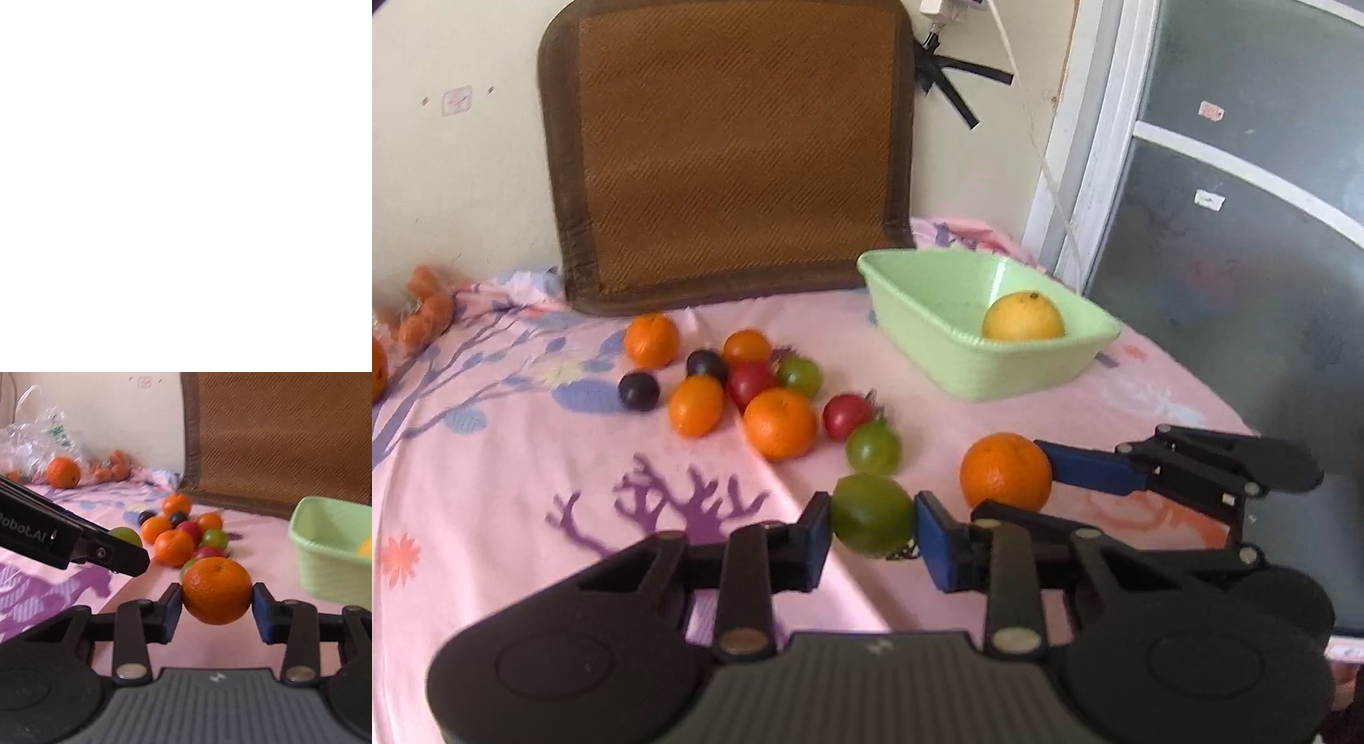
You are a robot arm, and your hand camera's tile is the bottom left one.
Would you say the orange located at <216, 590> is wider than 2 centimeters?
yep

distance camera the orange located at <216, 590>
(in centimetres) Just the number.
12.1

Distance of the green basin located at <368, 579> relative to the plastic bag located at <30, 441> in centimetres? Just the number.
66.5

